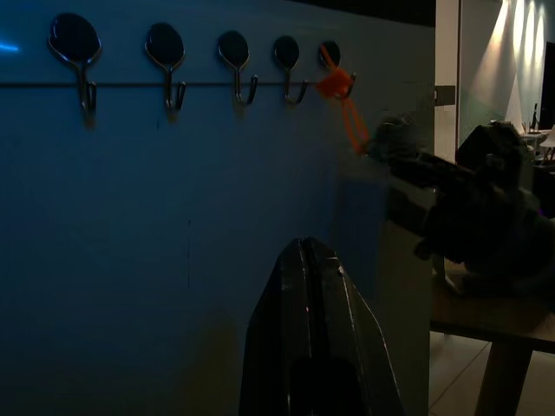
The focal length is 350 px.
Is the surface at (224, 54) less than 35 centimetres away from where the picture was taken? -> Yes.
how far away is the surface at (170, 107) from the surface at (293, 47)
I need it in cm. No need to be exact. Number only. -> 9
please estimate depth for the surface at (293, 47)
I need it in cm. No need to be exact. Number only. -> 21
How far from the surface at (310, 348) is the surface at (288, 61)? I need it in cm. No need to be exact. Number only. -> 18
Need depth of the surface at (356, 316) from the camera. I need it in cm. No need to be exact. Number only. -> 7
